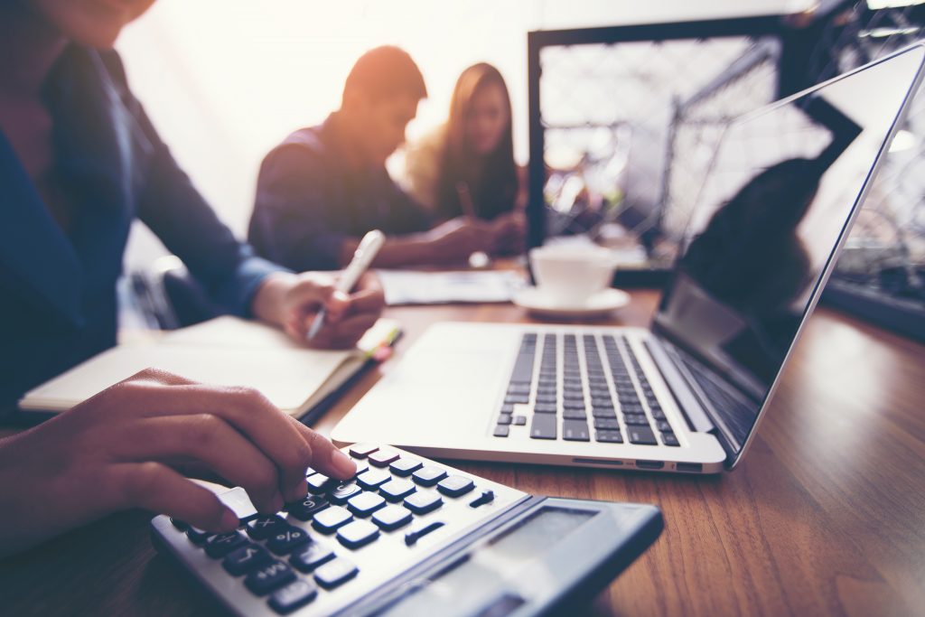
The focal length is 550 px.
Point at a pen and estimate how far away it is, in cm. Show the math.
Pixel: (352, 271)
Endpoints: (307, 339), (380, 231)
Apparent span = √((380 - 307)² + (339 - 231)²) = 130 px
Physical span ≈ 13.6 cm
Distance from the camera = focal length × physical span / apparent span = 550 × 13.6 / 130 = 57.5 cm
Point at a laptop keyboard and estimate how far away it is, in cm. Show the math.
Pixel: (583, 393)
Endpoints: (510, 377), (664, 414)
Apparent span = √((664 - 510)² + (414 - 377)²) = 158 px
Physical span ≈ 11.2 cm
Distance from the camera = focal length × physical span / apparent span = 550 × 11.2 / 158 = 39.0 cm
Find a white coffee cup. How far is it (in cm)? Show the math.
Pixel: (572, 272)
Endpoints: (533, 273), (615, 268)
Apparent span = √((615 - 533)² + (273 - 268)²) = 82 px
Physical span ≈ 9.4 cm
Distance from the camera = focal length × physical span / apparent span = 550 × 9.4 / 82 = 63.0 cm
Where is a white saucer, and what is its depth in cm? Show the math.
Pixel: (571, 310)
Endpoints: (511, 301), (628, 303)
Apparent span = √((628 - 511)² + (303 - 301)²) = 117 px
Physical span ≈ 13.7 cm
Distance from the camera = focal length × physical span / apparent span = 550 × 13.7 / 117 = 64.4 cm
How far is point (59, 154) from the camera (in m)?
0.617
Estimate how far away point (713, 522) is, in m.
0.300
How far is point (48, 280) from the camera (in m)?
0.522
